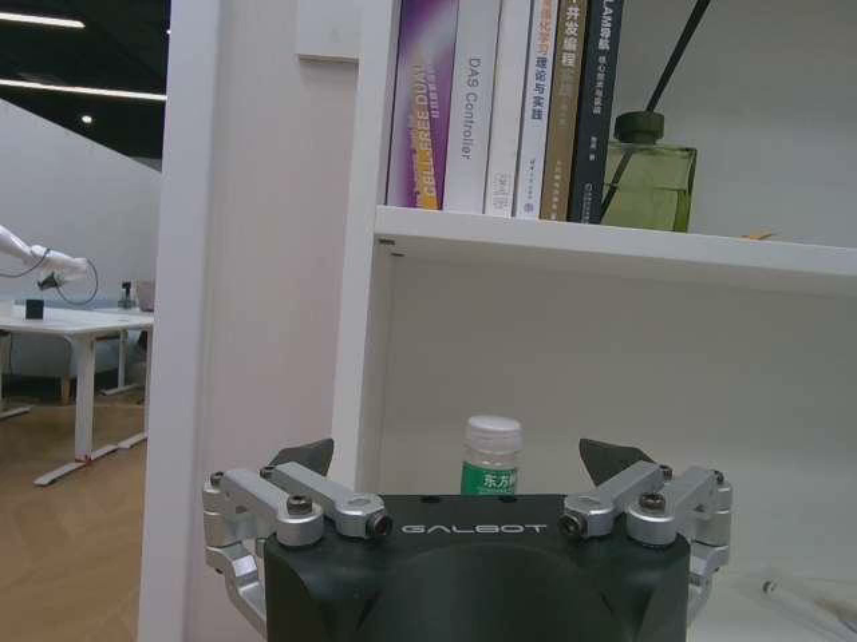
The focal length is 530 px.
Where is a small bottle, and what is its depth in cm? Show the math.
Pixel: (489, 456)
Edge pixels: (465, 454), (516, 459)
Span in pixels = sqrt((516 - 465)**2 + (459 - 454)**2) = 51 px
Physical span ~ 3.6 cm
Depth = focal length * physical span / span in pixels = 530 * 3.6 / 51 = 37.4 cm
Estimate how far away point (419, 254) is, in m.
0.491
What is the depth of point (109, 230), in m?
4.520
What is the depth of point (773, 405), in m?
0.590
